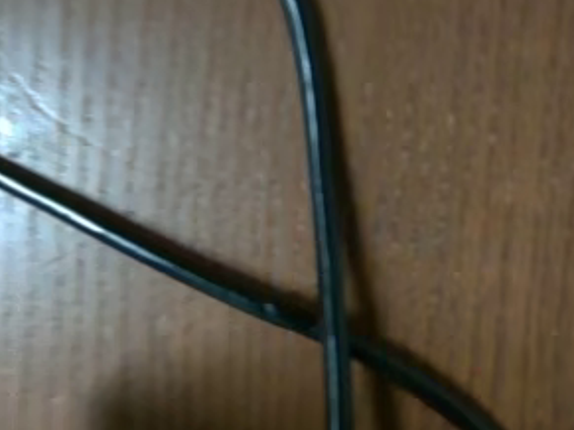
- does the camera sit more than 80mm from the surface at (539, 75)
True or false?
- True
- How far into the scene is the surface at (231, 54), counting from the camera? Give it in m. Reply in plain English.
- The z-distance from the camera to the surface at (231, 54) is 0.118m.
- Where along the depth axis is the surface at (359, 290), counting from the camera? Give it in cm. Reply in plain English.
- The estimated depth of the surface at (359, 290) from the camera is 12.0cm.
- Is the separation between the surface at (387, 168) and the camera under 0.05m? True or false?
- False
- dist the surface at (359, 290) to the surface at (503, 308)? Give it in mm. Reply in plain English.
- The distance separating the surface at (359, 290) and the surface at (503, 308) is roughly 27mm.
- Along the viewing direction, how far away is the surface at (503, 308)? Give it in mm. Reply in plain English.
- From the lens, the surface at (503, 308) is about 119mm away.
